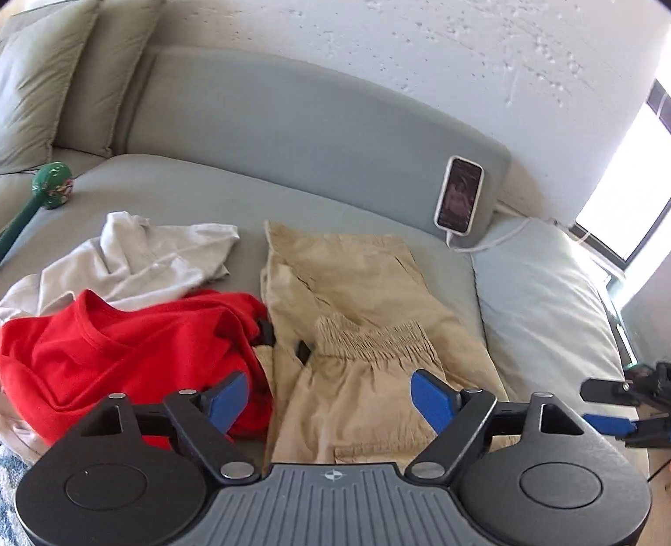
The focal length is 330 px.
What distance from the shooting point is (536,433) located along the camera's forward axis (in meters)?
0.063

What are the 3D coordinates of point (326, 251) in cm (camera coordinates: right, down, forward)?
(-1.3, -3.3, 50.3)

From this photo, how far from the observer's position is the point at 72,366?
15.9cm

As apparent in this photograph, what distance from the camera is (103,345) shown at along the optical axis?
17.0 cm

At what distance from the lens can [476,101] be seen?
2.217 feet

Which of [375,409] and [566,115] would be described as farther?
[566,115]

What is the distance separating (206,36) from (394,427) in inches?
36.55

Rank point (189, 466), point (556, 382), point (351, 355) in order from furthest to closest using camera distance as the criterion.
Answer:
point (556, 382)
point (351, 355)
point (189, 466)

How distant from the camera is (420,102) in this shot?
2.120ft

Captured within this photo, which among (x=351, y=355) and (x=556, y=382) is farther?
(x=556, y=382)

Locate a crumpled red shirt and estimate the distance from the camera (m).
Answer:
(126, 357), 0.175 m

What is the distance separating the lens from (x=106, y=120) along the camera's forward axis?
22.19 inches

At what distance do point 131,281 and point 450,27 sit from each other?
0.809 metres

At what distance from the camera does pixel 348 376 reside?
11.31 inches

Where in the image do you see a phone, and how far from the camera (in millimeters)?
[459,194], 659 millimeters

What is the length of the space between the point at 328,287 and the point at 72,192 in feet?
1.660

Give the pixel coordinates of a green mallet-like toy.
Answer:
(46, 192)

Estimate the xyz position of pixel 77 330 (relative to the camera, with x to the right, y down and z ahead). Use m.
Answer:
(-0.182, 0.036, 0.174)

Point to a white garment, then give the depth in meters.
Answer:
[147, 256], 0.335 meters

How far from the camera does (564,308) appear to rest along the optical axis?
47.8 centimetres

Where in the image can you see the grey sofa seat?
(191, 194)

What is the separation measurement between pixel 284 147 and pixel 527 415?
0.672 metres

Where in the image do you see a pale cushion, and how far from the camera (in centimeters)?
(545, 295), 51.1 centimeters
